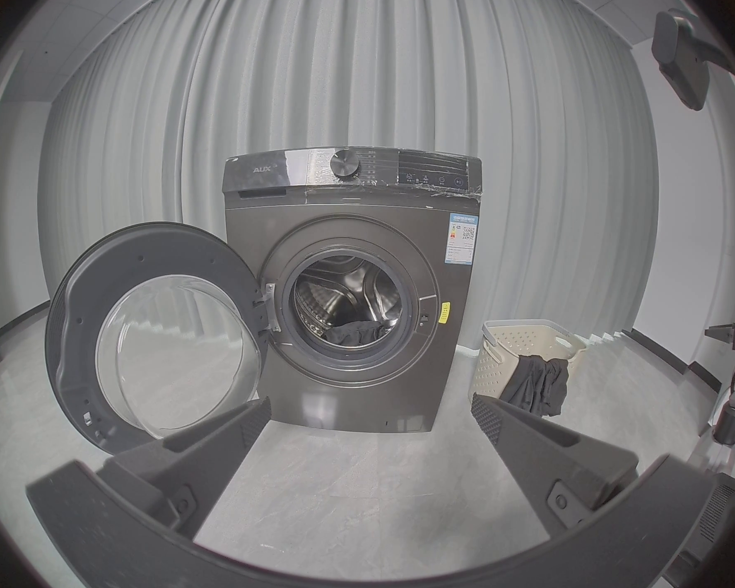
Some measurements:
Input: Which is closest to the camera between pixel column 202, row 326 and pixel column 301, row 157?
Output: Pixel column 301, row 157
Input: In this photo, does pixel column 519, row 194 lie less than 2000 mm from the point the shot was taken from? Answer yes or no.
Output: Yes
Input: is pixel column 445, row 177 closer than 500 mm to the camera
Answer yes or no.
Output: Yes
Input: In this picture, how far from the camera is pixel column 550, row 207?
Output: 915 mm
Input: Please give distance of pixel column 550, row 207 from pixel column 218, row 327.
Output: 2036 mm
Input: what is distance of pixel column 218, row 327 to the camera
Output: 1127 mm
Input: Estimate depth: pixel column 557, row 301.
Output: 1090 mm
